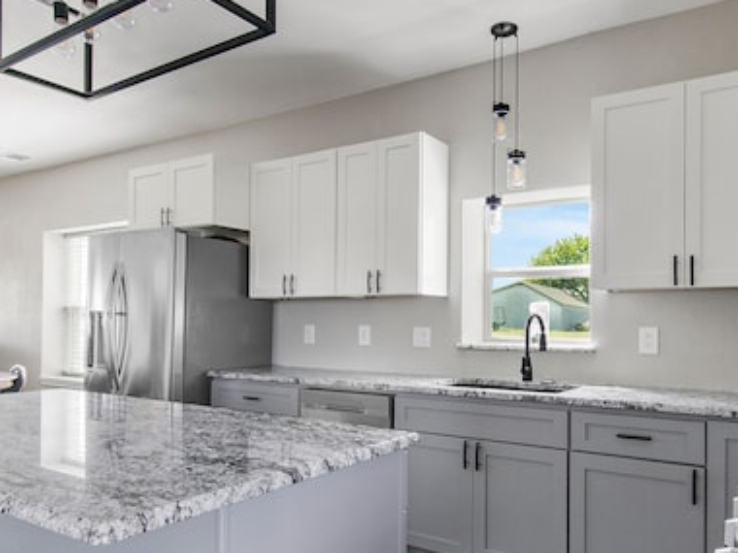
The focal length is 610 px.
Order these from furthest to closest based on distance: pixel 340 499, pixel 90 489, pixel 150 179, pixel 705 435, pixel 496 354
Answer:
pixel 150 179, pixel 496 354, pixel 705 435, pixel 340 499, pixel 90 489

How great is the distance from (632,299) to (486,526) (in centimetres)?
131

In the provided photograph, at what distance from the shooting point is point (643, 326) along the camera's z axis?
2857 mm

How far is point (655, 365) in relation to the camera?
2811 millimetres

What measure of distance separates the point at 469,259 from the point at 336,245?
0.78m

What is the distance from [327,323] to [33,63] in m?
2.26

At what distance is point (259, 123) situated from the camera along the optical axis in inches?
182

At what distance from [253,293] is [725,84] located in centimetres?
289

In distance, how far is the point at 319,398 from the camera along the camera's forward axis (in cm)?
325

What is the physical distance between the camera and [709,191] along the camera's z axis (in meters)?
2.45

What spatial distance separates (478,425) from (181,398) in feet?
6.08

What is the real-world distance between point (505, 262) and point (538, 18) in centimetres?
126

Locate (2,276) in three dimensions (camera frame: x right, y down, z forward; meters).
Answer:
(-3.69, 0.03, 6.64)

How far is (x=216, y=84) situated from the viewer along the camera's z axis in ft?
13.2

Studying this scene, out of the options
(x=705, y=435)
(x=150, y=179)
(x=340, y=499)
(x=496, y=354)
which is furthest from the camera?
(x=150, y=179)

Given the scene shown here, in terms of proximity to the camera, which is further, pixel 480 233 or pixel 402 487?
pixel 480 233

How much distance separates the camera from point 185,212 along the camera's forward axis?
4.41m

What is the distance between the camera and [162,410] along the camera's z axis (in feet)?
7.12

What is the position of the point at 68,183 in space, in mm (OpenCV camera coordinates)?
(-2755, -841, 6072)

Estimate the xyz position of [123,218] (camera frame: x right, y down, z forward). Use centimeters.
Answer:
(-211, -49, 561)

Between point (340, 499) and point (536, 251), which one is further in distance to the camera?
point (536, 251)

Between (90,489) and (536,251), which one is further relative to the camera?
(536,251)

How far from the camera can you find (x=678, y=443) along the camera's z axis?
2.22 metres
